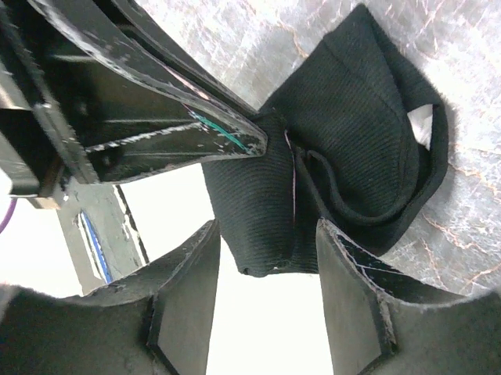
Is 6 cm more than the distance from the fingertips to the black cloth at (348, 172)?
A: Yes B: No
Answer: A
